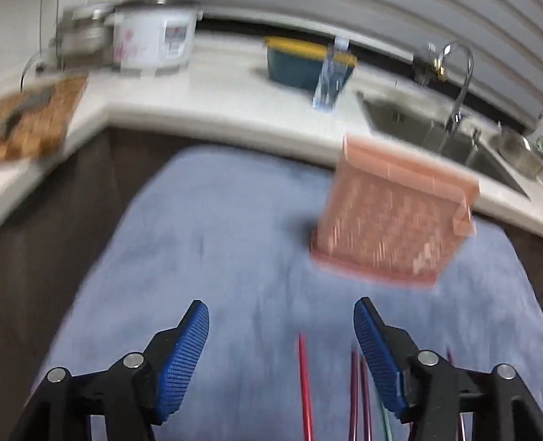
### Which is closer to the camera if you compare the surface at (231, 268) and the surface at (296, 137)?
The surface at (231, 268)

### Between the surface at (144, 130) and the surface at (330, 18), how much farther out is the latter (meters)?
0.295 metres

### Checking: how far is the surface at (506, 270) from my camera right now (meters)?
0.382 metres

